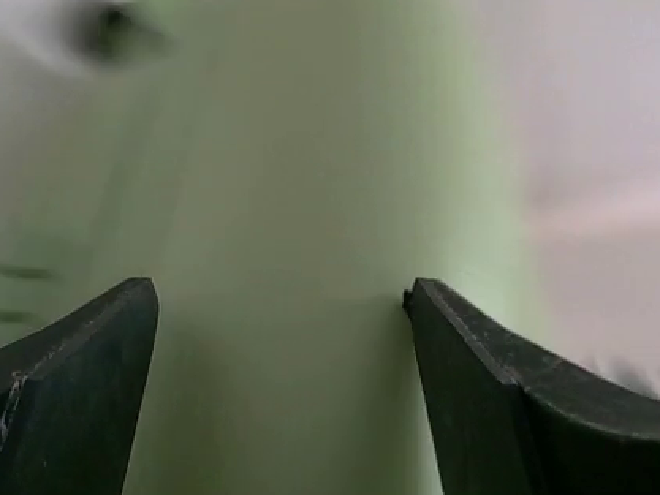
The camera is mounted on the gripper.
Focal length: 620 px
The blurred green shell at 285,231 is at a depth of 17.1 cm.
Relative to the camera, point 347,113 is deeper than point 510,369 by 9.5 cm.
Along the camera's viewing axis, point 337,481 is 14.1 cm out.
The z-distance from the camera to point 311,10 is 20.7 cm.
